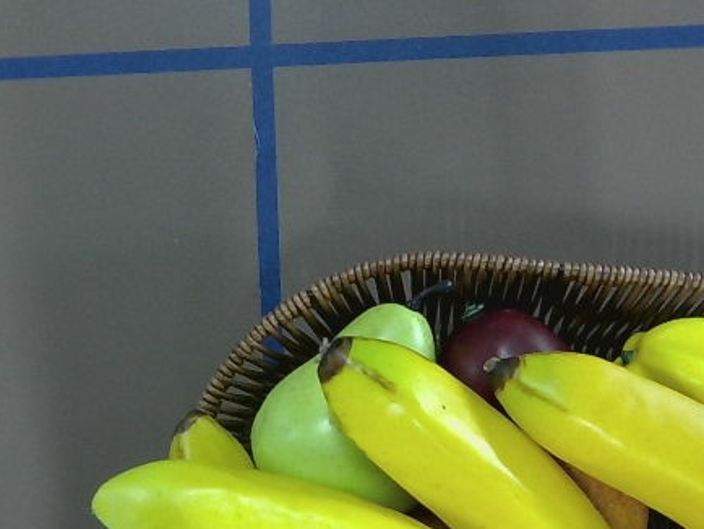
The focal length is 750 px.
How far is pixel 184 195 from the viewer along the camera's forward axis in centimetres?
35.4

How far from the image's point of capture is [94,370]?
1.159 feet

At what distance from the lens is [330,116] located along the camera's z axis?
35.2 cm

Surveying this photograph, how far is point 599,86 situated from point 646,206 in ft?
0.195

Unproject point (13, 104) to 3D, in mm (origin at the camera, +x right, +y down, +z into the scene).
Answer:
(-159, -75, 357)

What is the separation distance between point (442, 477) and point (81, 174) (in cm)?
22.2

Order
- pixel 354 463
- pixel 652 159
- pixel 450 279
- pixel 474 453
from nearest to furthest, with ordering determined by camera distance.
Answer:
pixel 474 453
pixel 354 463
pixel 450 279
pixel 652 159

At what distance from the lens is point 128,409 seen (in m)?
0.353

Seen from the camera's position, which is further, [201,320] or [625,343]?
[201,320]

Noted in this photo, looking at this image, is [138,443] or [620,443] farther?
[138,443]

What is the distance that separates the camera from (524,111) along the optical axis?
35.0cm

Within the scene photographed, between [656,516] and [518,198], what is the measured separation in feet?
0.492

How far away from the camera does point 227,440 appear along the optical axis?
0.288m

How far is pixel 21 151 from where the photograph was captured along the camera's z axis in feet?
1.168

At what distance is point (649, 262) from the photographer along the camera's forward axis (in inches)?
13.64

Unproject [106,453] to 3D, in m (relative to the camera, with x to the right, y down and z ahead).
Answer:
(-0.117, 0.090, 0.352)

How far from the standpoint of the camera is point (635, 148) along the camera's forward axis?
0.348 meters

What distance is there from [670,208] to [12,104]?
1.019ft

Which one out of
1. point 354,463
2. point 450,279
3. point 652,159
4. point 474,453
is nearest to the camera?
point 474,453

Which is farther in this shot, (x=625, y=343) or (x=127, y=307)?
(x=127, y=307)

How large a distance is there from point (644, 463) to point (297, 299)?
5.70 inches

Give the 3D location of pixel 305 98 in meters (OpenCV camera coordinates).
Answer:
(-0.021, -0.077, 0.353)

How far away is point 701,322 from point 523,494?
11.0 centimetres
